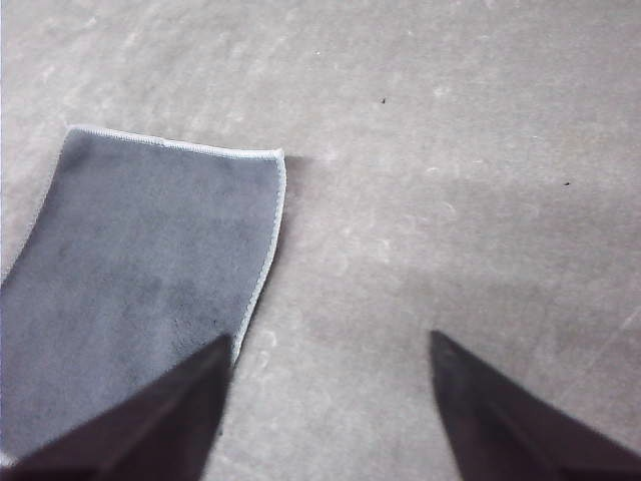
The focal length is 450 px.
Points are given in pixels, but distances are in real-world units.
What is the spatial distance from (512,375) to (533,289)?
46 mm

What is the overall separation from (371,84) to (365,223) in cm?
11.5

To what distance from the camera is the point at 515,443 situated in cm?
7.7

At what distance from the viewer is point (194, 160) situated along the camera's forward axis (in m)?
0.356

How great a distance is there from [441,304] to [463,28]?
0.208 metres

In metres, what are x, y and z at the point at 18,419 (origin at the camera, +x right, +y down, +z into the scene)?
(-0.203, 0.118, 0.295)

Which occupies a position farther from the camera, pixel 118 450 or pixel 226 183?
pixel 226 183

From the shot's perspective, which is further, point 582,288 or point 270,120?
point 270,120

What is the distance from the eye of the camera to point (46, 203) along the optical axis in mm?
386

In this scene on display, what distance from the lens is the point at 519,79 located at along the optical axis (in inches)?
11.67

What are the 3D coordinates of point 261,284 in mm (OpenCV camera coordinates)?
(-43, 29, 288)

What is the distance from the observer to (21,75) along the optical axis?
501 mm

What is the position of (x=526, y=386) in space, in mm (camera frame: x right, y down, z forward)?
(95, 71, 220)

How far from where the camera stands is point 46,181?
405mm

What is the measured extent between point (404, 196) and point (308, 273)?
0.077 m

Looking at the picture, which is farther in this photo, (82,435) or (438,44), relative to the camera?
(438,44)

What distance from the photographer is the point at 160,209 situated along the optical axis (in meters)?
0.345

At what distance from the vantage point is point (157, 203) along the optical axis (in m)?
0.349

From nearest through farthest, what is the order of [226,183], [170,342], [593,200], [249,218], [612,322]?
1. [612,322]
2. [593,200]
3. [170,342]
4. [249,218]
5. [226,183]

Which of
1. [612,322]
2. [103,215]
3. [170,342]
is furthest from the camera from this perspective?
[103,215]

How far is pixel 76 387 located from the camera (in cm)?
29.7

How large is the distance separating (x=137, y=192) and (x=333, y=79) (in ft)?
0.582

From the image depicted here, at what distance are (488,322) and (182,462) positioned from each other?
7.29 inches
